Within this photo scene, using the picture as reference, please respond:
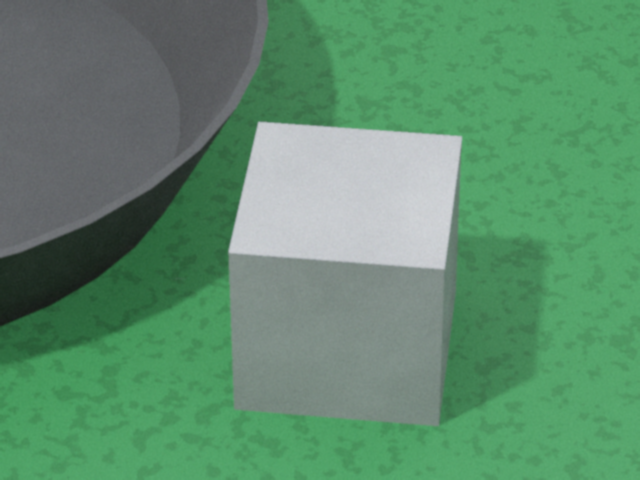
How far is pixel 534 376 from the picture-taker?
0.708 metres

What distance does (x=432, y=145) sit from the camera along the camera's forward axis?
0.697 m

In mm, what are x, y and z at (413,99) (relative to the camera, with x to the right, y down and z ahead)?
(29, -43, 803)

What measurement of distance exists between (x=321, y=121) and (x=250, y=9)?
4.7cm

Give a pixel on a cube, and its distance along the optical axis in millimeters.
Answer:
(345,273), 663 millimeters

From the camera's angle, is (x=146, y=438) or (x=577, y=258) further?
(x=577, y=258)

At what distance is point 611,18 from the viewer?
836 mm

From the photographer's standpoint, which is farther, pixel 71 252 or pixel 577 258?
pixel 577 258

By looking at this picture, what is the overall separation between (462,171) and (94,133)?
0.362 ft

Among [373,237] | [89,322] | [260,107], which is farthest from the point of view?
[260,107]

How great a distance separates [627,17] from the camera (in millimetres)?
836

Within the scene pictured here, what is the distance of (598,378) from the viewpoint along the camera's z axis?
707 mm

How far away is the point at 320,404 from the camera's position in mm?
693

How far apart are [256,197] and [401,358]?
5.6 cm

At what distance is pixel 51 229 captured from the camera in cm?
75.0

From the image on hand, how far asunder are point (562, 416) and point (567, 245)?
71mm

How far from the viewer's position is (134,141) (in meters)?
0.781

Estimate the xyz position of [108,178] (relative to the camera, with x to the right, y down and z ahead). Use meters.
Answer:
(-0.062, -0.018, 0.768)
